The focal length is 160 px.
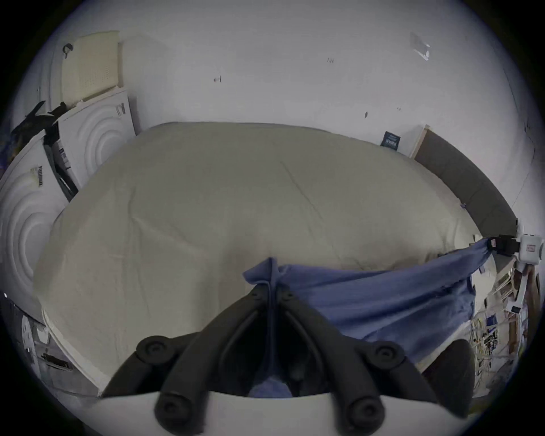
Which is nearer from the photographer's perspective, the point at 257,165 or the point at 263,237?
the point at 263,237

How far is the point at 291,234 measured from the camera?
0.300 metres

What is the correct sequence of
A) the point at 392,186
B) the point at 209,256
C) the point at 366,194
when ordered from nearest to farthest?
the point at 209,256 → the point at 366,194 → the point at 392,186

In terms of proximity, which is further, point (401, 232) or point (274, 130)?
point (274, 130)

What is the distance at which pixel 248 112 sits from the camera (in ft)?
2.761

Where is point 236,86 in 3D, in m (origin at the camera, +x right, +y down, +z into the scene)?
(-0.215, -0.775, 0.717)

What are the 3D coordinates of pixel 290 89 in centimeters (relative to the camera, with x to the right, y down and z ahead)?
(10.2, -75.8, 74.5)

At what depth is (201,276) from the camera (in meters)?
0.225

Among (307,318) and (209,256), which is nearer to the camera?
(307,318)

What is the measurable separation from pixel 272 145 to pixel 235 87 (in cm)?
54.6

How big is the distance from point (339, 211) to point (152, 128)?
1.108 metres

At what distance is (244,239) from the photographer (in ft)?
0.917

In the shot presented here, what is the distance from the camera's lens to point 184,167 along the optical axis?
0.420 metres

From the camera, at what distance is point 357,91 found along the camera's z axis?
0.718 meters

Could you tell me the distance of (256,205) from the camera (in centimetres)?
34.1

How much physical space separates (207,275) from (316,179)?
372 millimetres

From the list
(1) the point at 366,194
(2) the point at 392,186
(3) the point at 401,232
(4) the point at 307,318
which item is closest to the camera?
(4) the point at 307,318

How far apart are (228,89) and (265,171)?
28.95 inches

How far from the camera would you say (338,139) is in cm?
80.8

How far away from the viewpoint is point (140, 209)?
0.962 ft

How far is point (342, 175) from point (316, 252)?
330 mm

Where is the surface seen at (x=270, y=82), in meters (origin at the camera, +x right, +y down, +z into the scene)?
(-0.012, -0.785, 0.714)

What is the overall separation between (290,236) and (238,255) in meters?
0.101
